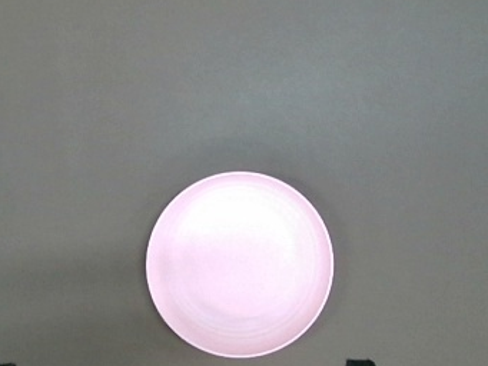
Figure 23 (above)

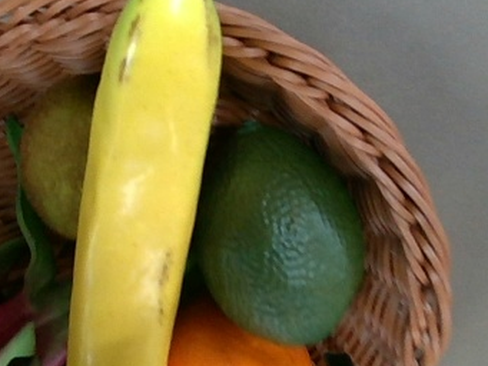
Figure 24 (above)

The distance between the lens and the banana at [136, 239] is one hundred seventy-seven millimetres.
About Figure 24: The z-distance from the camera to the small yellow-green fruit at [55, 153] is two hundred three millimetres.
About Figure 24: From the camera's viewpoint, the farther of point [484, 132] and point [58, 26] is point [484, 132].
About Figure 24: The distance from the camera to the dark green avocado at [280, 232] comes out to one hundred ninety-three millimetres.
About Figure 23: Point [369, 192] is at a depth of six hundred ten millimetres.
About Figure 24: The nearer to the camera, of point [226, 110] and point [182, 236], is point [182, 236].
